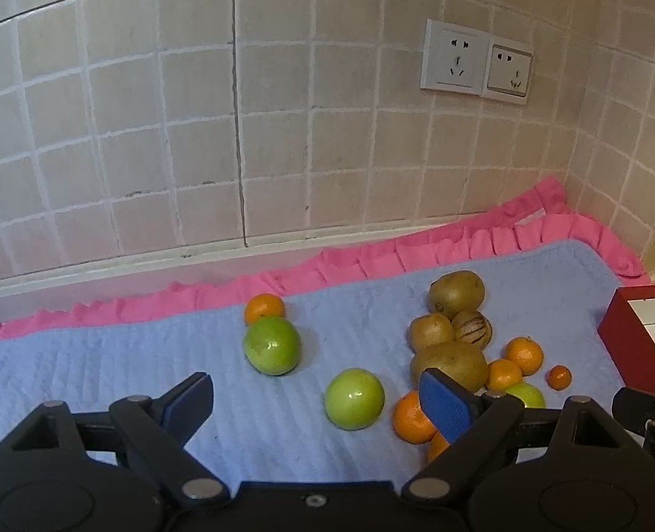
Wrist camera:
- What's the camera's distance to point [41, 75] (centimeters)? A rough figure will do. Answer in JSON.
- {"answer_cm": 27}
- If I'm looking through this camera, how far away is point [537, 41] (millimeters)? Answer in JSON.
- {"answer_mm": 407}
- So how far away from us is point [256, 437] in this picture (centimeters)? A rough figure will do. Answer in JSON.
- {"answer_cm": 28}
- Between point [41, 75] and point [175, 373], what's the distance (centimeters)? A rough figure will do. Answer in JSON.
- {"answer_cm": 33}
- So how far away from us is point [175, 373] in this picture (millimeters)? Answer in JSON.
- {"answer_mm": 326}
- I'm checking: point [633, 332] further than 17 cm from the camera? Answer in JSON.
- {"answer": true}
